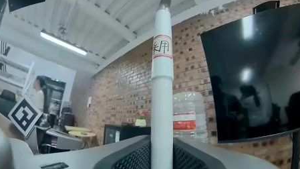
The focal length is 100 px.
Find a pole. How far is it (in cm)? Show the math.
Pixel: (161, 87)
Endpoints: (151, 116), (172, 116)
Span in pixels = 172 - 151 = 21 px
Real span ~ 2.1 cm
Distance = focal length * real span / span in pixels = 100 * 2.1 / 21 = 10.0 cm
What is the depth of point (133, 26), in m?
2.12
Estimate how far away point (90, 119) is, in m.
2.42
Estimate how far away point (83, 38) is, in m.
2.20
